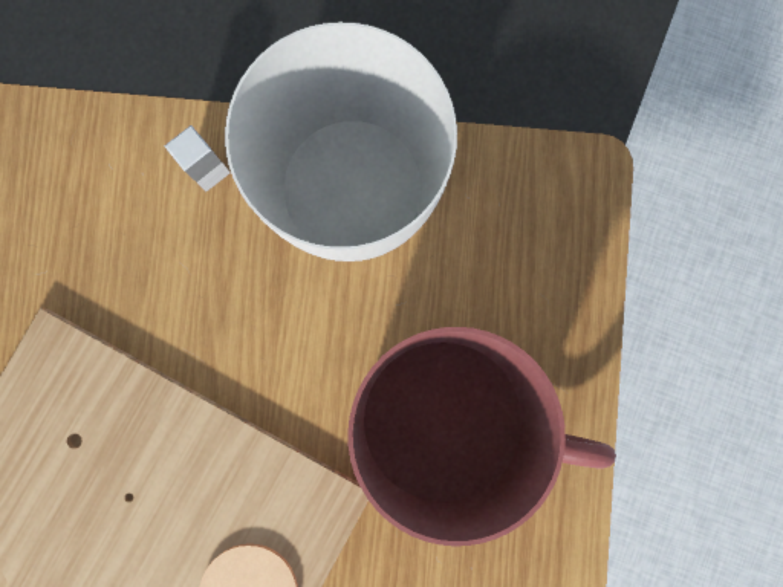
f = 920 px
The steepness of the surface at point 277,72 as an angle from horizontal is 88 degrees.
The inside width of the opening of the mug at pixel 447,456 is 3 inches.
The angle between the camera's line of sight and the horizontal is 85 degrees.
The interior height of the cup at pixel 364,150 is 4 inches.
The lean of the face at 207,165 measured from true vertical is 0 degrees.
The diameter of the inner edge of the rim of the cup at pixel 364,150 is 4 inches.
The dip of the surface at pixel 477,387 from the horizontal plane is 0 degrees.
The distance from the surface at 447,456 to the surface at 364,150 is 6 inches.
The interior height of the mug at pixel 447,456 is 4 inches.
